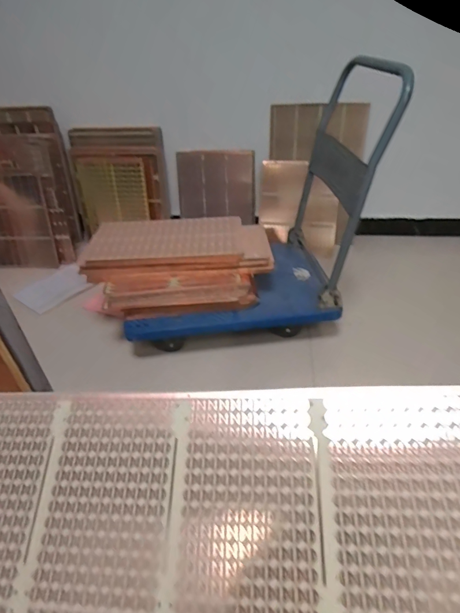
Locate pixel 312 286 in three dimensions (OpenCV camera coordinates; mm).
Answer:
(281, -70, 1303)

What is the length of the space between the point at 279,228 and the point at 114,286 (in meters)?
0.924

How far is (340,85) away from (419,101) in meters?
0.683

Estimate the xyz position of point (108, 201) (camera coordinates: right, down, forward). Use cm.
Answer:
(-54.9, -47.4, 173.7)

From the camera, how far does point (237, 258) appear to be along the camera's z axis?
114.8cm

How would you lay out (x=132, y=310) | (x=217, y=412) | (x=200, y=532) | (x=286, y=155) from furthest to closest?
(x=286, y=155) > (x=132, y=310) > (x=217, y=412) > (x=200, y=532)

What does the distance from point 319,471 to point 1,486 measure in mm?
267

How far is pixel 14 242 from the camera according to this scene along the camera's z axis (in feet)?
5.396

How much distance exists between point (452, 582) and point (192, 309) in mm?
971

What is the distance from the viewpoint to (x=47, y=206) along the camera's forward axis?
155.0 cm

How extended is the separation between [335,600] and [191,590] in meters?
0.098

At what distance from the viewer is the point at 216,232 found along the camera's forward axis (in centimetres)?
122.5

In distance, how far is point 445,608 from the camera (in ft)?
0.778

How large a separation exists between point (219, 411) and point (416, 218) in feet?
5.786

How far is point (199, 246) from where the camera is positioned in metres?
1.160

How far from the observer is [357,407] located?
11.94 inches

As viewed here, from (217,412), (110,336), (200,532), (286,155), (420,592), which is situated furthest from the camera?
(286,155)

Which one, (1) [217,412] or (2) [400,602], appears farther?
(1) [217,412]

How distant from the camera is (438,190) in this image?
1723 mm

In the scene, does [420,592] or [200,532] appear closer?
[420,592]

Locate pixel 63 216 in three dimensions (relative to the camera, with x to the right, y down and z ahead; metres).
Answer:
(-0.700, -0.381, 1.620)

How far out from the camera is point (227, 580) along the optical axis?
0.879ft

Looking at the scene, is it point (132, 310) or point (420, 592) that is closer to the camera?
point (420, 592)
